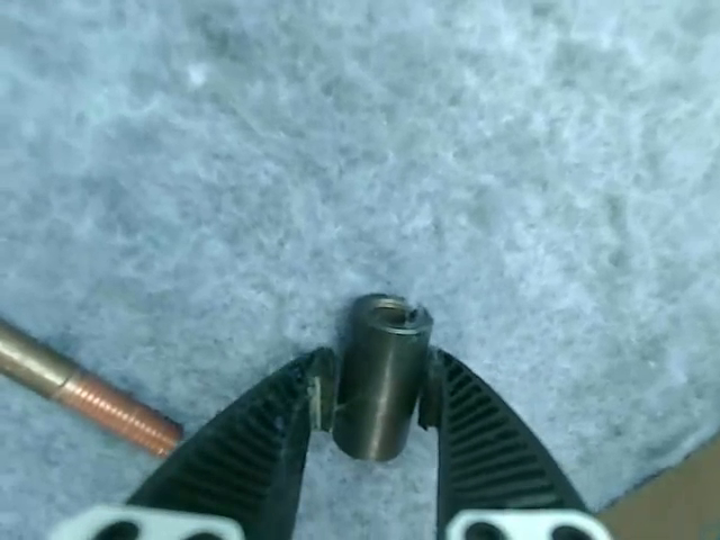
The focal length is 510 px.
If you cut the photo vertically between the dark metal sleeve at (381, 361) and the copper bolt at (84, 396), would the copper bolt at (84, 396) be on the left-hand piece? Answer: Yes.
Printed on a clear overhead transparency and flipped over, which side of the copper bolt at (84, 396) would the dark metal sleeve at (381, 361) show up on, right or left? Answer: Left.
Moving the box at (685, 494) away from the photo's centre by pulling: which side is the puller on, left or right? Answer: Right.
